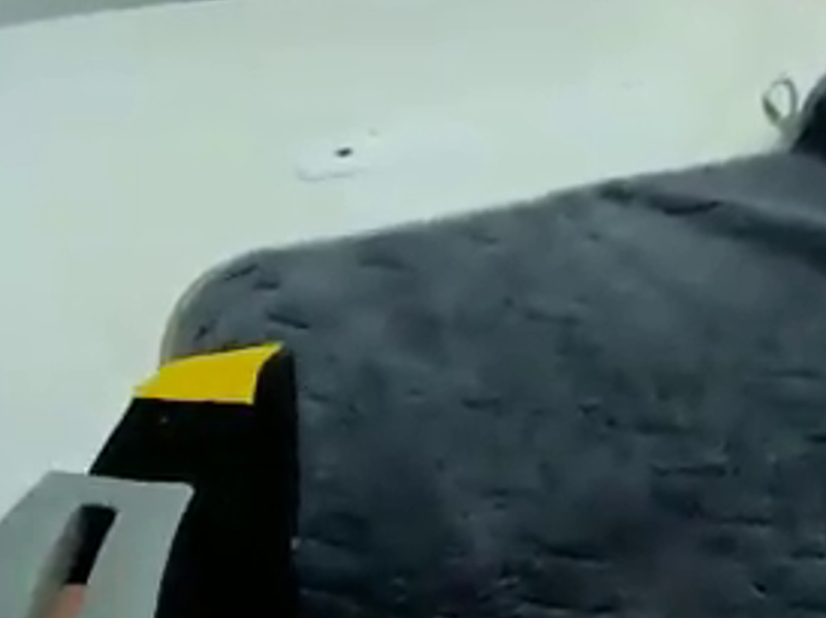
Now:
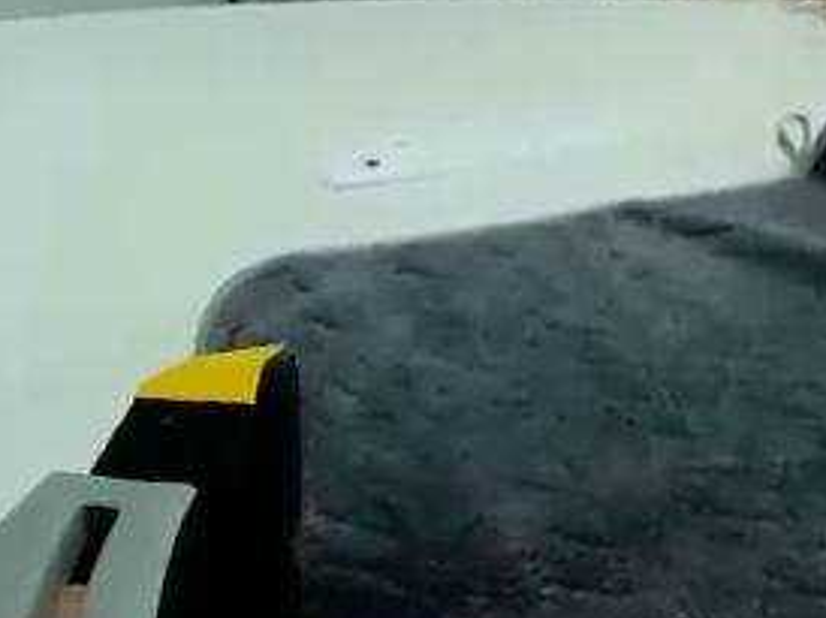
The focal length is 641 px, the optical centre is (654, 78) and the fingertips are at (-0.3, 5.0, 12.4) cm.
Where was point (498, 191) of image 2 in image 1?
[476, 176]
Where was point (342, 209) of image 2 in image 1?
[314, 200]
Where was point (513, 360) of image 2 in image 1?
[489, 356]
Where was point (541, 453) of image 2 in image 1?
[516, 458]
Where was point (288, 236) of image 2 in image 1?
[260, 230]
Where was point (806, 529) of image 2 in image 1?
[800, 533]
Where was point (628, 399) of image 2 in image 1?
[609, 395]
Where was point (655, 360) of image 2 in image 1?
[639, 350]
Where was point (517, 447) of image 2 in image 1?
[491, 451]
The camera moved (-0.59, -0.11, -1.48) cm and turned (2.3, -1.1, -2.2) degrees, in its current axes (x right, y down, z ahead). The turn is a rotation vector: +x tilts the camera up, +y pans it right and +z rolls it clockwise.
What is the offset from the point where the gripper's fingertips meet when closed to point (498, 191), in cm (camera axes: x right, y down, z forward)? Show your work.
In image 1: (476, 176)
Lens distortion: too large to triangulate
Depth by eye ≈ 33.9 cm
Right of the camera ≈ -8.5 cm
Down from the camera ≈ 6.2 cm
From the fingertips = (right, down, depth) - fingertips = (-8.5, 6.2, 33.9) - (-0.3, 5.0, 12.4) = (-8.2, 1.2, 21.5) cm
Is that point where the fingertips would close? no
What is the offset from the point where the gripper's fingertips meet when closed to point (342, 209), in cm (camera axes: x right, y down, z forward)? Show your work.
In image 1: (314, 200)
Lens distortion: too large to triangulate
Depth by eye ≈ 28.7 cm
Right of the camera ≈ -15.6 cm
Down from the camera ≈ 6.5 cm
From the fingertips = (right, down, depth) - fingertips = (-15.6, 6.5, 28.7) - (-0.3, 5.0, 12.4) = (-15.3, 1.5, 16.3) cm
Is that point where the fingertips would close? no
